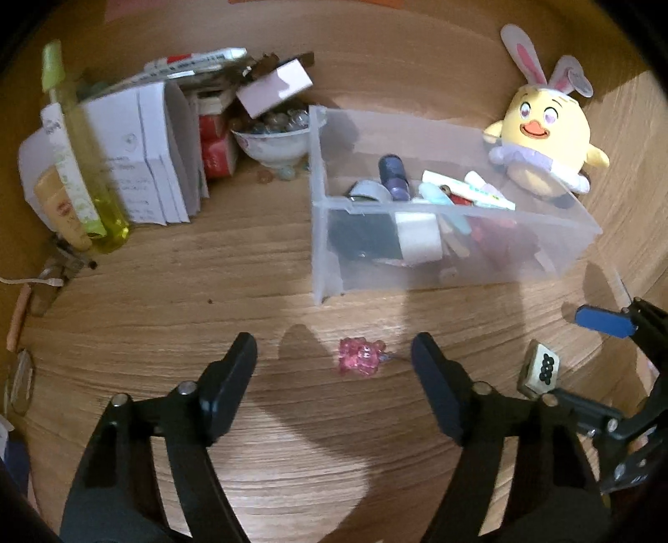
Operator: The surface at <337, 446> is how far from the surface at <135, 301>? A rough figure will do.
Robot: The surface at <135, 301> and the surface at <337, 446> are 17 centimeters apart.
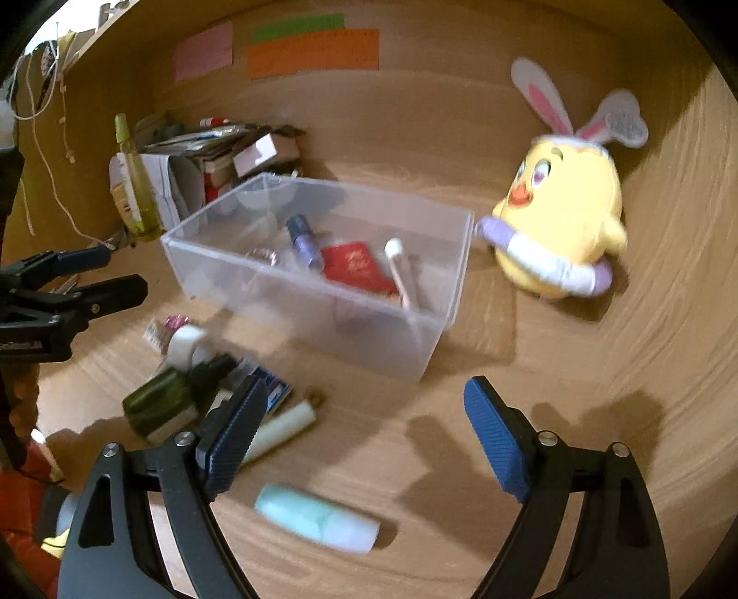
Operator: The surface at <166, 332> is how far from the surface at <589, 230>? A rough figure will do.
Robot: The surface at <589, 230> and the surface at <166, 332> are 38 centimeters apart.
